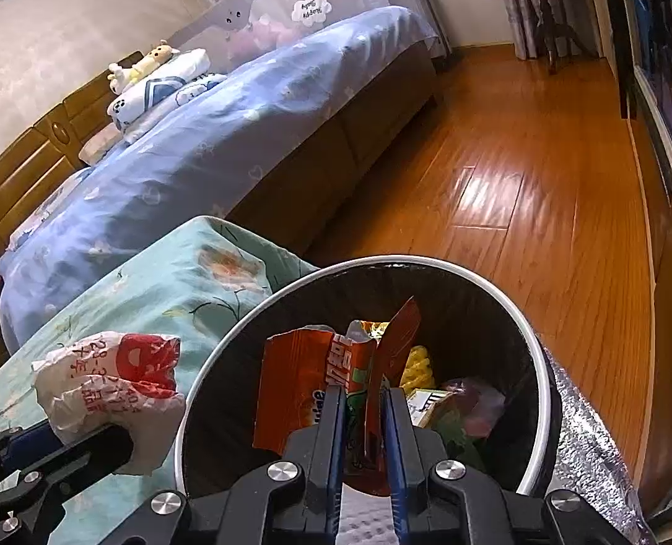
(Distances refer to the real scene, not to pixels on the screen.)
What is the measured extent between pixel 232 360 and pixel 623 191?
1.009 m

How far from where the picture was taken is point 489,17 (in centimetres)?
177.8

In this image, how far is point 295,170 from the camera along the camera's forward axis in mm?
941

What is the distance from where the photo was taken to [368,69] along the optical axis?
1103 mm

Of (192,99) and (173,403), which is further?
(192,99)

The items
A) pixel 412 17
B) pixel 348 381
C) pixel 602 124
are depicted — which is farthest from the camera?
pixel 412 17

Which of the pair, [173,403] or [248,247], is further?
[248,247]

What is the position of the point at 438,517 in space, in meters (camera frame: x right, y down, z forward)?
(0.020, 0.049, 0.064)

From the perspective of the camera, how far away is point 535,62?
1617mm

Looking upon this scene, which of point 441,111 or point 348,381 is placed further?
point 441,111

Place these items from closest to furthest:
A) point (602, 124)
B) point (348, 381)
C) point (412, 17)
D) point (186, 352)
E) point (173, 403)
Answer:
point (348, 381)
point (173, 403)
point (186, 352)
point (602, 124)
point (412, 17)

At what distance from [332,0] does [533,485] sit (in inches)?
75.86

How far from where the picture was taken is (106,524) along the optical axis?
0.499 ft

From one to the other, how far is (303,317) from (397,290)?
0.065m

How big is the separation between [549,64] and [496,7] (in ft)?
1.976

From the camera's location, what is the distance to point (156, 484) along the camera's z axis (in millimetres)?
164

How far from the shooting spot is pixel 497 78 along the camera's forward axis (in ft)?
5.249

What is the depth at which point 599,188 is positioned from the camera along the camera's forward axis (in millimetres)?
817

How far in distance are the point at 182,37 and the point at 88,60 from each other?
2.472ft

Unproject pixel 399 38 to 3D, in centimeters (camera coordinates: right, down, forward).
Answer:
(21.9, -88.0, 122.0)

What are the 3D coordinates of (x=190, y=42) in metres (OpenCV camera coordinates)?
(-0.953, -1.497, 2.020)

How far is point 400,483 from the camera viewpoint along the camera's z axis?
0.238 feet

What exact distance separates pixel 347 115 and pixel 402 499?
1.138 metres
